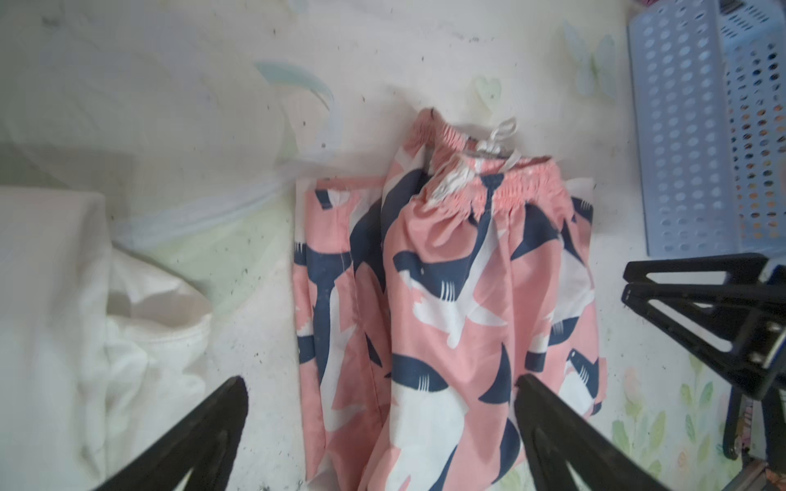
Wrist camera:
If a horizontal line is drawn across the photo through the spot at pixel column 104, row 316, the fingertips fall below it.
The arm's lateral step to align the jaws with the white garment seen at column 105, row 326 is 15 centimeters left.
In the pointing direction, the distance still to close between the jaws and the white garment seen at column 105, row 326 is 5 centimeters.
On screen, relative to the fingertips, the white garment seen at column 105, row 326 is higher.
